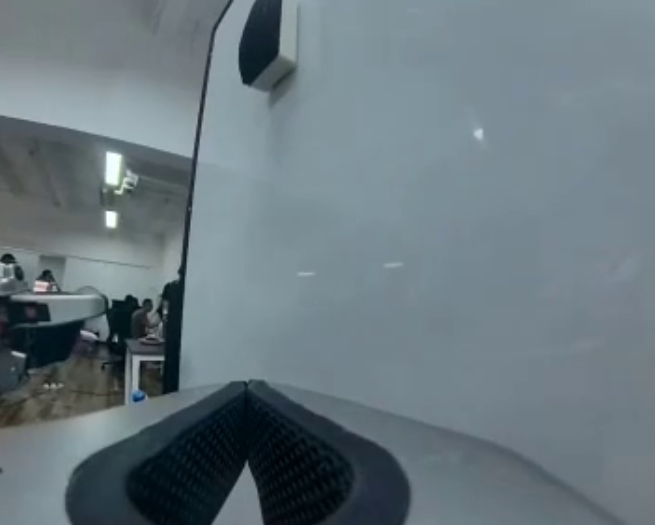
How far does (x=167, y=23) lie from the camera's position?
152.3 centimetres

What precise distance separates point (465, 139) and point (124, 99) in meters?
2.246

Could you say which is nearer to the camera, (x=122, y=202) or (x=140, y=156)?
(x=140, y=156)

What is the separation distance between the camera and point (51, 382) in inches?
89.57

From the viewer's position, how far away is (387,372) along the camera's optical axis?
0.136 meters

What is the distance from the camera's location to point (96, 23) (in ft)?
4.087

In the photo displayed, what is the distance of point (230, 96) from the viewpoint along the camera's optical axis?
348 millimetres

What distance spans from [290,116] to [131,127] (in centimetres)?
196.2

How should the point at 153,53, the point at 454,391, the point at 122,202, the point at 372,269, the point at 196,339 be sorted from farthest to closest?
the point at 122,202
the point at 153,53
the point at 196,339
the point at 372,269
the point at 454,391

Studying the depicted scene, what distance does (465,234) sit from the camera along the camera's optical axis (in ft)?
0.382

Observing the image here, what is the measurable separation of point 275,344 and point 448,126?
0.576 feet

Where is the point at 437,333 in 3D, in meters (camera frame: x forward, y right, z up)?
(0.121, 0.047, -0.030)

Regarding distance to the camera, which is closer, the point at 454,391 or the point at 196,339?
the point at 454,391

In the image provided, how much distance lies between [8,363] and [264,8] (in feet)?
1.489

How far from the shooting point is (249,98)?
11.69 inches

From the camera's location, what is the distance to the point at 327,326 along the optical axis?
0.170m

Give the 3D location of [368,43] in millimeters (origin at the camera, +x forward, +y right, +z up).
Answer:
(163, 35, 143)

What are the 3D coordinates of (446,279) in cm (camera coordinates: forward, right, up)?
(12.1, 5.0, -0.7)

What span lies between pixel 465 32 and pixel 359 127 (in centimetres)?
7.9

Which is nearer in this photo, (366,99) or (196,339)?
(366,99)

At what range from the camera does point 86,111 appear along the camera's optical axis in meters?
1.277

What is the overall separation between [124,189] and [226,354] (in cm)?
427.8

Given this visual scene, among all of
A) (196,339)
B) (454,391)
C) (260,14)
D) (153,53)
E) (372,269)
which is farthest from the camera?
(153,53)
